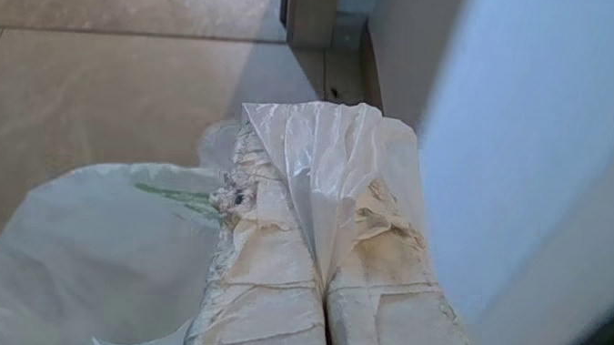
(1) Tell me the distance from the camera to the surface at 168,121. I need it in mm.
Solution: 976
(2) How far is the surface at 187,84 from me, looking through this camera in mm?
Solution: 1036
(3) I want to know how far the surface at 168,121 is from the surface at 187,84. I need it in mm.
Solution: 95
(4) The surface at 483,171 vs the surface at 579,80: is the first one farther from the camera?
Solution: Yes
